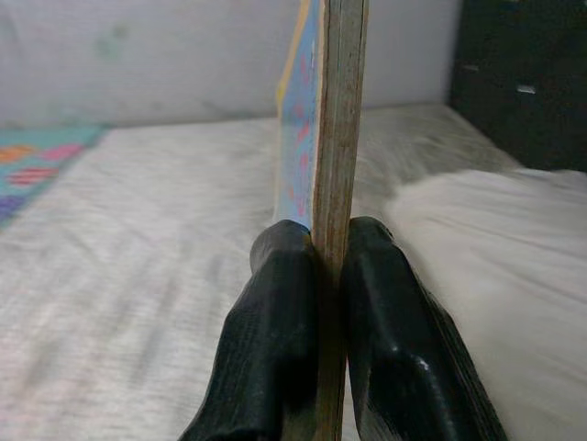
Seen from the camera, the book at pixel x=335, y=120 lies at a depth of 3.1 in.
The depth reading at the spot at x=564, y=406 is 12.8 in.
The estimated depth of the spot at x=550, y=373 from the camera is 13.6 in.
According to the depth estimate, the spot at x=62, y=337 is 22.3 in from the camera.
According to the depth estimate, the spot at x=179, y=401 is 18.4 in from the camera.
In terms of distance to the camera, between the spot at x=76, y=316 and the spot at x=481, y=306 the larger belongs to the spot at x=76, y=316.
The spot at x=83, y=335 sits 22.3 in from the camera.
